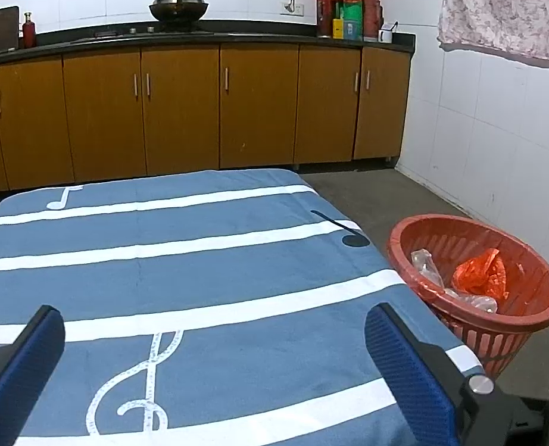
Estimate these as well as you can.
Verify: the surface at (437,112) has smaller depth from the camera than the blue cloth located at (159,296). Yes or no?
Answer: No.
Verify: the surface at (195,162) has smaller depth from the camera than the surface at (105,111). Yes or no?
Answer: No.
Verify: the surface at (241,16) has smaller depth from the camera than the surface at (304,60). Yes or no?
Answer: No.
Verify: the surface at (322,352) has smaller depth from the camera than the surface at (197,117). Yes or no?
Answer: Yes.
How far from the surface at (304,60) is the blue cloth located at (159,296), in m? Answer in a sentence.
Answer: Measured point to point, the blue cloth located at (159,296) and the surface at (304,60) are 1.69 m apart.
